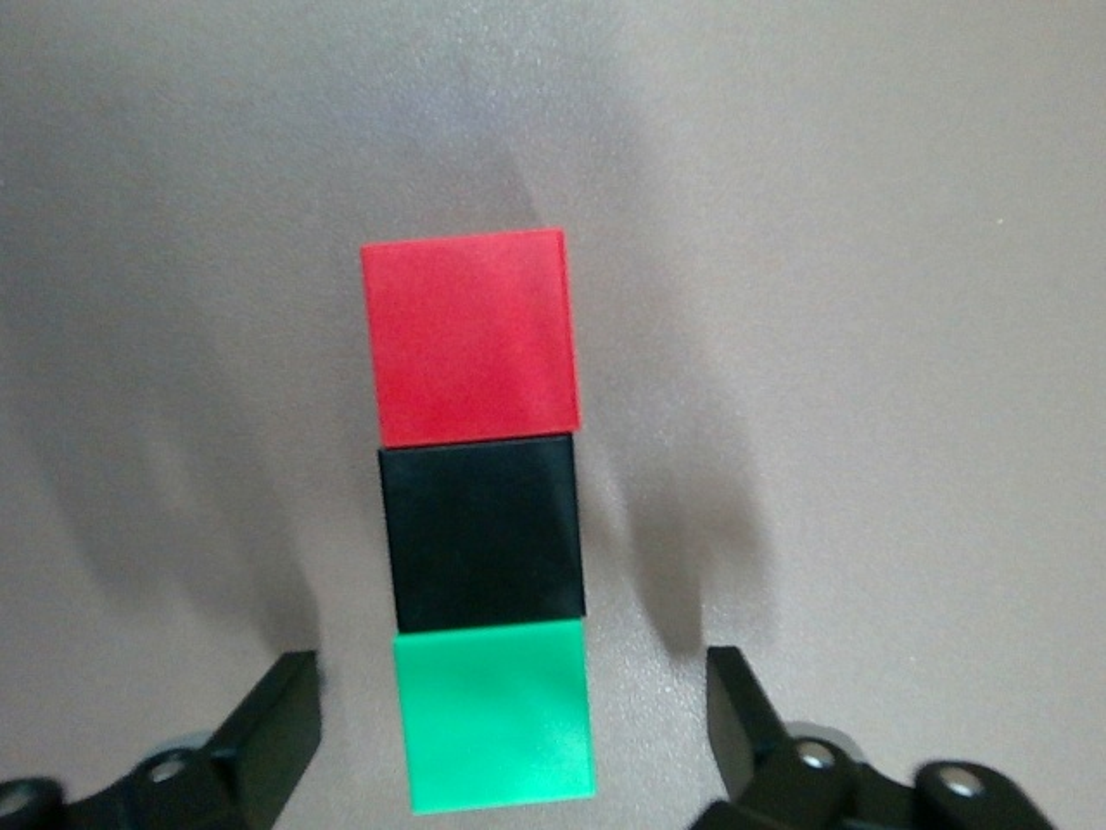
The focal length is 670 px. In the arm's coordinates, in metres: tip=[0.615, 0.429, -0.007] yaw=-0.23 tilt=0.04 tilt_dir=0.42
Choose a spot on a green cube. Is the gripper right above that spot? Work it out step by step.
Green cube: at (498, 713)
Going straight down, the gripper lands at: (513, 661)
Offset right in the picture ≈ -0.001 m
Offset up in the picture ≈ 0.010 m, ignoring height (the point only appears below the landing spot because of the viewpoint)
Picture right, in the arm's axes = (cos(yaw), sin(yaw)) = (cos(-0.23), sin(-0.23)) = (0.974, -0.228)
Picture up, in the arm's axes = (-sin(yaw), cos(yaw)) = (0.228, 0.974)
Move = offset right * picture right + offset up * picture up = -0.001 * (0.974, -0.228) + 0.010 * (0.228, 0.974) = (0.001, 0.010) m
Target = tip + move = (0.615, 0.429) + (0.001, 0.010) = (0.616, 0.439) m
Length of the move = sqrt(0.001^2 + 0.010^2) = 0.010 m
Lined up (within 0.02 m)? 0.010 < 0.02, so yes
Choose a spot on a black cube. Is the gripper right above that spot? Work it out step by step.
Black cube: at (481, 535)
Going straight down, the gripper lands at: (513, 661)
Offset right in the picture ≈ -0.003 m
Offset up in the picture ≈ 0.043 m
Picture right, in the arm's axes = (cos(yaw), sin(yaw)) = (cos(-0.23), sin(-0.23)) = (0.974, -0.228)
Picture up, in the arm's axes = (-sin(yaw), cos(yaw)) = (0.228, 0.974)
Move = offset right * picture right + offset up * picture up = -0.003 * (0.974, -0.228) + 0.043 * (0.228, 0.974) = (0.007, 0.043) m
Target = tip + move = (0.615, 0.429) + (0.007, 0.043) = (0.622, 0.472) m
Length of the move = sqrt(0.007^2 + 0.043^2) = 0.044 m
Lined up (within 0.02 m)? 0.044 >= 0.02, so no
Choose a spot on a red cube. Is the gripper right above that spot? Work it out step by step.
Red cube: at (470, 338)
Going straight down, the gripper lands at: (513, 661)
Offset right in the picture ≈ -0.004 m
Offset up in the picture ≈ 0.077 m
Picture right, in the arm's axes = (cos(yaw), sin(yaw)) = (cos(-0.23), sin(-0.23)) = (0.974, -0.228)
Picture up, in the arm's axes = (-sin(yaw), cos(yaw)) = (0.228, 0.974)
Move = offset right * picture right + offset up * picture up = -0.004 * (0.974, -0.228) + 0.077 * (0.228, 0.974) = (0.014, 0.076) m
Target = tip + move = (0.615, 0.429) + (0.014, 0.076) = (0.629, 0.505) m
Length of the move = sqrt(0.014^2 + 0.076^2) = 0.077 m
Lined up (within 0.02 m)? 0.077 >= 0.02, so no
